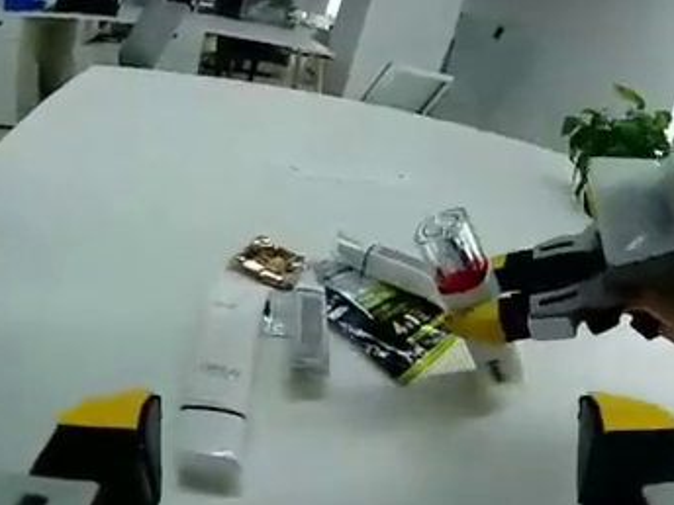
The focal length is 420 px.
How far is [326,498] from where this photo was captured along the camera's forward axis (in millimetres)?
229

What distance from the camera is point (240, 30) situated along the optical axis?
2435 millimetres

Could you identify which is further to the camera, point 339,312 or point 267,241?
point 267,241

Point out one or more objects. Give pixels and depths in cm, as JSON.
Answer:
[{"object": "round white table", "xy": [32, 257], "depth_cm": 32.0}, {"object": "large white tube", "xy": [218, 384], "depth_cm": 25.0}, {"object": "small gold packet", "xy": [269, 259], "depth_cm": 42.4}, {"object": "pump bottle", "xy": [459, 284], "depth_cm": 28.8}, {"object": "smaller grey tube", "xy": [306, 325], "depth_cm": 31.8}, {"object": "dark green sachet", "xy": [390, 320], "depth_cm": 38.8}]

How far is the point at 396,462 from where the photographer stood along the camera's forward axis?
0.262 m

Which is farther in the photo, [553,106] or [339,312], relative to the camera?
[553,106]

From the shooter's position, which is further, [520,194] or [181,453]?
[520,194]

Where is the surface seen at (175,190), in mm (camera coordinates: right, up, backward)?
(-206, 74, -494)

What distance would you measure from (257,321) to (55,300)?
18.0cm

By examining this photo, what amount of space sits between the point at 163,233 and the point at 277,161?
0.932 ft

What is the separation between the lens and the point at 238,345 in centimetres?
28.9

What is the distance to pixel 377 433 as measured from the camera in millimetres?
281

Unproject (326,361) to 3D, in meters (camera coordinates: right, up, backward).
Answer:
(-0.009, -0.079, -0.296)

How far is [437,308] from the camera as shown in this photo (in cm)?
42.1

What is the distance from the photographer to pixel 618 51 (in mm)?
2081

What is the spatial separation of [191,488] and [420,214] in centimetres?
50.4

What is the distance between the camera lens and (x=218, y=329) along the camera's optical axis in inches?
11.67

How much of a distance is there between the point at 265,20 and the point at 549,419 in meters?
3.884
